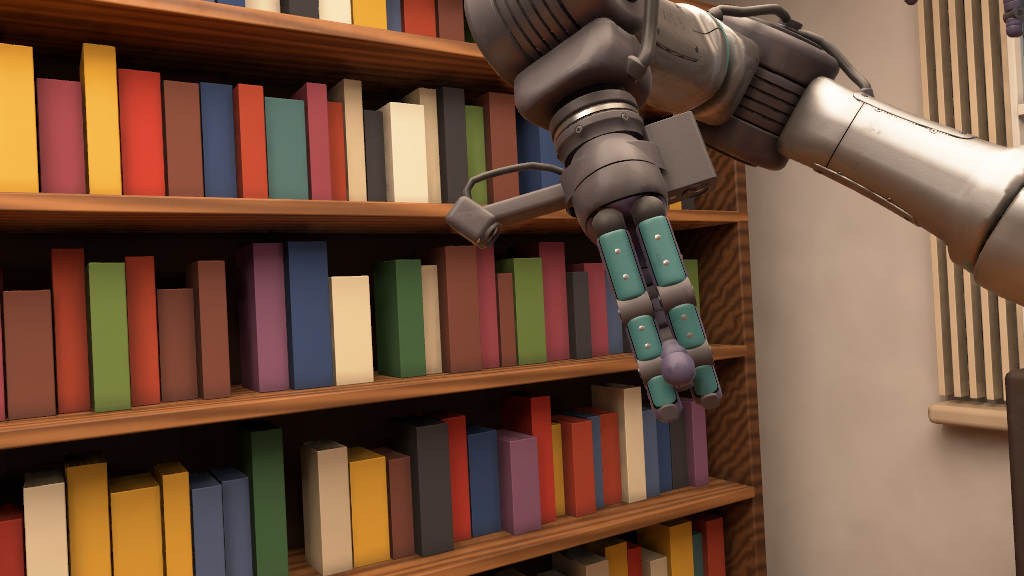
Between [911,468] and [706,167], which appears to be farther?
[911,468]

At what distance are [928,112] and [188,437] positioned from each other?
227.1 cm

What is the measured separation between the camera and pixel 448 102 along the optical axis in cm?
193.6

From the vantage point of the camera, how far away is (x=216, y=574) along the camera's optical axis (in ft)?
5.25

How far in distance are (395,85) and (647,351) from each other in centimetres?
191.9

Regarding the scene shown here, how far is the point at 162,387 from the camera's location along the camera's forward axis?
1587 mm

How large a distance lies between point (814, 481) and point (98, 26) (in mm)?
2592

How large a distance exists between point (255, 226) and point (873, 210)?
76.68 inches

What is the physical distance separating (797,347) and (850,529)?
652mm

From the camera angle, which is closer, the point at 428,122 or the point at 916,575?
the point at 428,122

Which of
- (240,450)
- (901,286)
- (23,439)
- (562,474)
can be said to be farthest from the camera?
(901,286)

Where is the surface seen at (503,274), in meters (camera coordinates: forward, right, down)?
(2.010, -0.023, -0.036)

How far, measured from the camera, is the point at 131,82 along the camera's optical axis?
1.56 meters

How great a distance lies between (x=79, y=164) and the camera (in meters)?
1.50

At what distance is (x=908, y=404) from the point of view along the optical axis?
2.41 meters

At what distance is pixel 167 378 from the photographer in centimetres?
159.3

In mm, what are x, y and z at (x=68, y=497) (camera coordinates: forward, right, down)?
(1470, -873, 412)

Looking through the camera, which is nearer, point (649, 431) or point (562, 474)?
point (562, 474)

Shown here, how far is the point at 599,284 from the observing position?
7.212 feet

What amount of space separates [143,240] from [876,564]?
8.096ft

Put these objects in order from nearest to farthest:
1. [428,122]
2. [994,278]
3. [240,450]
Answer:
[994,278] → [240,450] → [428,122]

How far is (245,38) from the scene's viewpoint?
64.71 inches

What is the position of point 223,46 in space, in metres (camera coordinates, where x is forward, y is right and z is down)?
(1.687, -0.651, -0.545)
